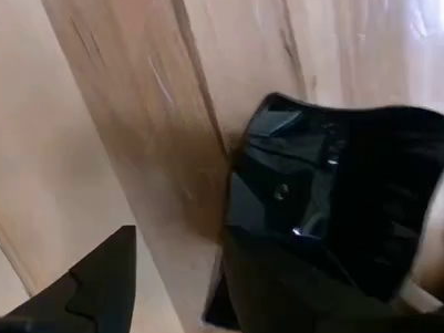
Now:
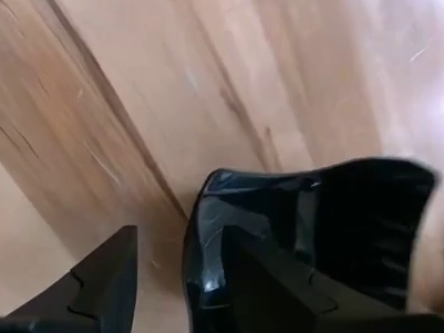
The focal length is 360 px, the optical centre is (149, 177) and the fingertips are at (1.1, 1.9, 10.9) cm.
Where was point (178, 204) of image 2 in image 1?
[221, 137]
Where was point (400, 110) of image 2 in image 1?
[433, 82]
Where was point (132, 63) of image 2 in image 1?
out of view
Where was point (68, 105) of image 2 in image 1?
[140, 14]
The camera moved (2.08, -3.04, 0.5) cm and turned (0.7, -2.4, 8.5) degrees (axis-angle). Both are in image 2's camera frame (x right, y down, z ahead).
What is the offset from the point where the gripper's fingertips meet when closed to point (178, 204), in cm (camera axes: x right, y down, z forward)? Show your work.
Same point in image 1: (221, 137)
Lens distortion: small
With the camera's turn undone = (221, 137) rotated by (-0.7, 2.4, -8.5) degrees = (230, 130)
Shift in y = 130 - 204 = -74 px
Pixels from centre = 130 - 177 = -47 px
Depth = (focal length * move down - pixels from centre * move ahead) / shift = (360 * (-3.04) - (-47) * 0.5) / (-74) = (-1094.4 - (-23.5)) / (-74) = -1070.9 / (-74) = 14.5 cm
Right of the camera = (x - centre x) * depth / focal length = (178 - 149) * 14.5 / 360 = 1.2 cm
Down from the camera = (y - centre y) * depth / focal length = (204 - 177) * 14.5 / 360 = 1.1 cm
Offset = (right, down, depth) - fingertips = (1.2, 1.1, 14.5) - (1.1, 1.9, 10.9) = (0.1, -0.8, 3.6) cm
Between the fingers? no
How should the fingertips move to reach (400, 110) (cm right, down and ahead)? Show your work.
Same point in image 1: (433, 82)
Lens distortion: small
With the camera's turn undone = (433, 82) rotated by (-0.7, 2.4, -8.5) degrees = (439, 40)
Shift in y = 40 - 110 = -70 px
Pixels from centre = 40 - 177 = -137 px
Depth = (focal length * move down - pixels from centre * move ahead) / shift = (360 * (-3.04) - (-137) * 0.5) / (-70) = (-1094.4 - (-68.5)) / (-70) = -1025.9 / (-70) = 14.7 cm
Right of the camera = (x - centre x) * depth / focal length = (400 - 149) * 14.7 / 360 = 10.2 cm
Down from the camera = (y - centre y) * depth / focal length = (110 - 177) * 14.7 / 360 = -2.7 cm
Offset = (right, down, depth) - fingertips = (10.2, -2.7, 14.7) - (1.1, 1.9, 10.9) = (9.1, -4.6, 3.8) cm
Between the fingers? no
